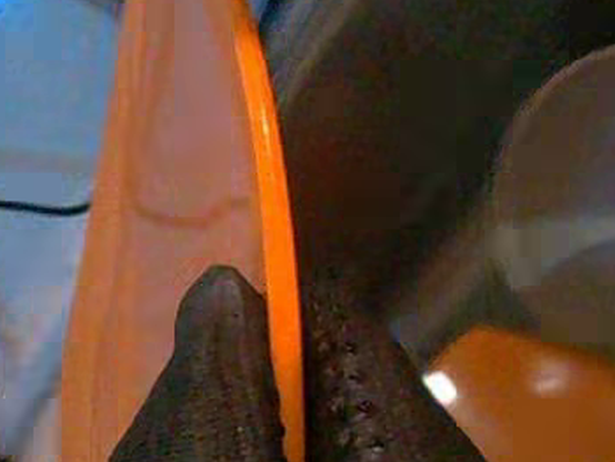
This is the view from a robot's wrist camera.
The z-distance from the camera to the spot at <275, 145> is 8.7 centimetres.
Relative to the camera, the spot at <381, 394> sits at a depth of 7.0 centimetres.
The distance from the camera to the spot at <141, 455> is 6.5 centimetres.
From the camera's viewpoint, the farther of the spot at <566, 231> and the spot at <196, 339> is the spot at <566, 231>.
